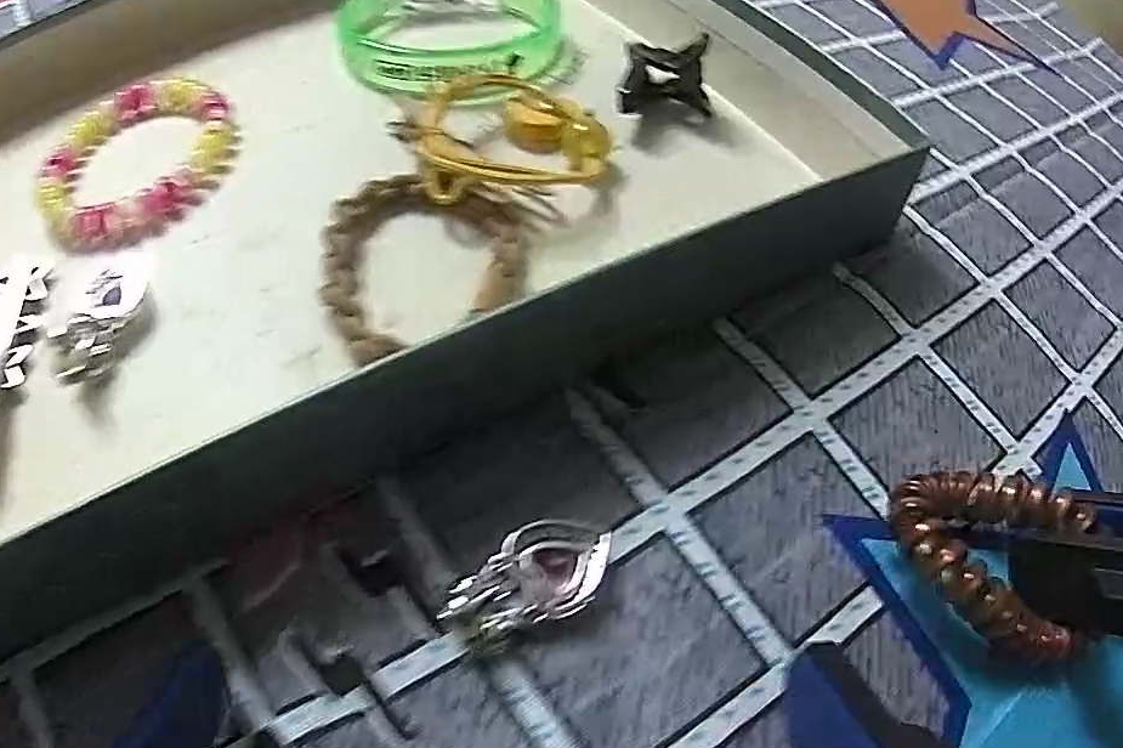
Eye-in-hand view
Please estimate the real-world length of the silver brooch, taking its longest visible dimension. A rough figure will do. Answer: 3 cm.
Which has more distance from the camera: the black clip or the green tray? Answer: The black clip.
